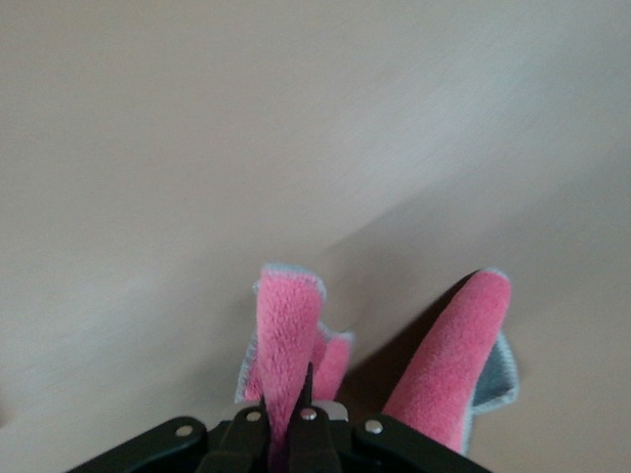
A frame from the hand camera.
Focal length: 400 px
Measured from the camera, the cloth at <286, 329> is 0.14 metres away.
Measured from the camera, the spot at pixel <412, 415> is 0.17 metres away.
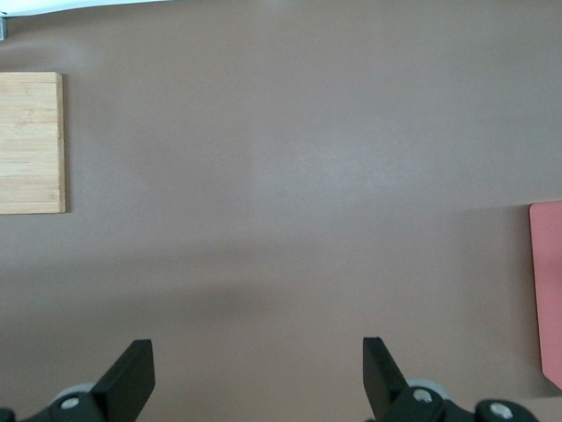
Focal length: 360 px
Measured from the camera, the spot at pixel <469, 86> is 0.61 metres away.
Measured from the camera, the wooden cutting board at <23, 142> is 0.61 metres away.
